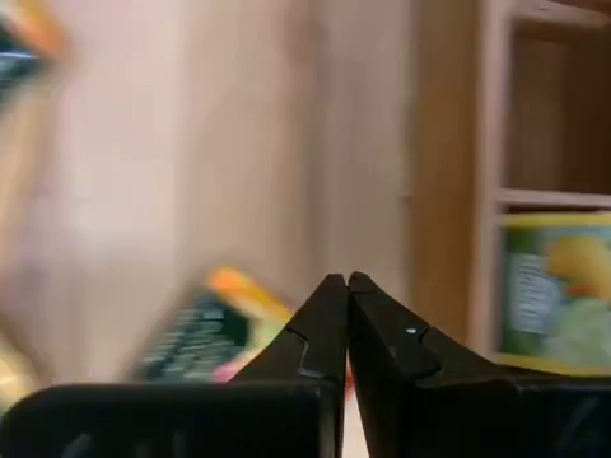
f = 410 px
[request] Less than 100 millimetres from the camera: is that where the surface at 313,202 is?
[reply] No.
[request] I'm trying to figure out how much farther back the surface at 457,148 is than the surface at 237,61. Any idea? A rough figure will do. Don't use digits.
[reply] Twenty-six millimetres.
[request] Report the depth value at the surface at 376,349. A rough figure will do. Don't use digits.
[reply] Seventy-five millimetres.
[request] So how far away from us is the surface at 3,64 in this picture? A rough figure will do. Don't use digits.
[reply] One hundred thirty-six millimetres.
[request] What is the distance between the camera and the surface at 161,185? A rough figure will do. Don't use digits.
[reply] One hundred fifty-five millimetres.
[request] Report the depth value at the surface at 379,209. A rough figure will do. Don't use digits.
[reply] One hundred seventy-eight millimetres.
